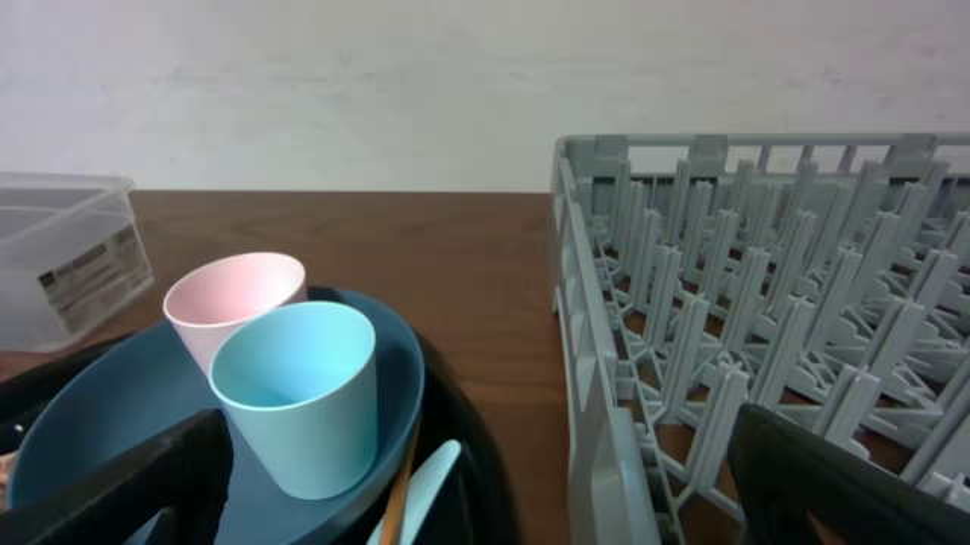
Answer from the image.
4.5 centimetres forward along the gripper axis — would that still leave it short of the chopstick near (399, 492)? yep
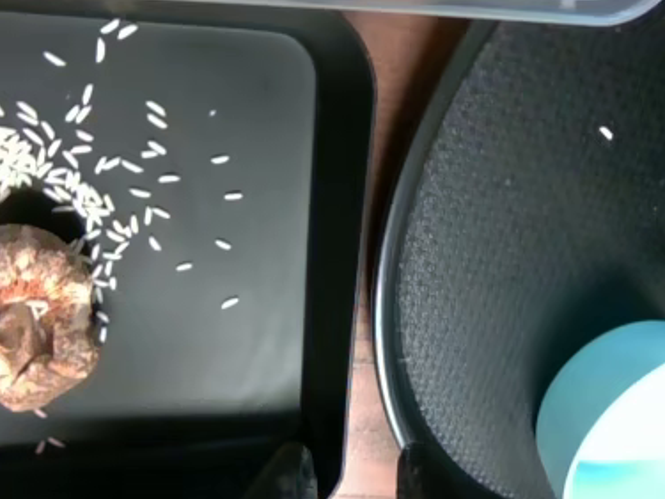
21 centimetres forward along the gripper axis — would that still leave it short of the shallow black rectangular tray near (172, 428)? nope
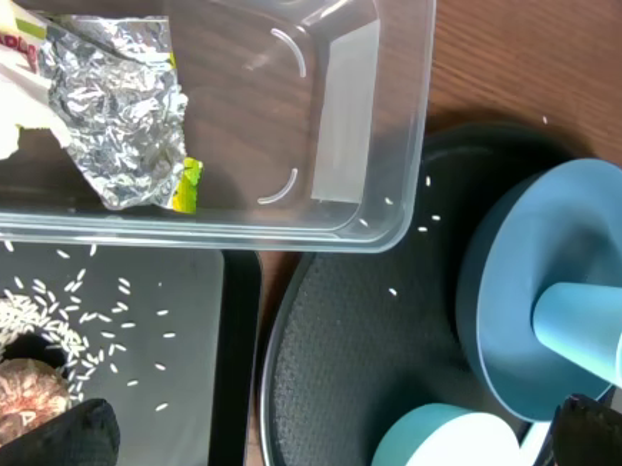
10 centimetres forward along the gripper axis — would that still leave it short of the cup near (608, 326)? yep
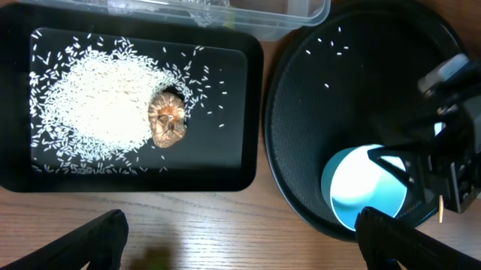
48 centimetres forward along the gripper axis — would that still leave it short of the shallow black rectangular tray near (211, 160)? nope
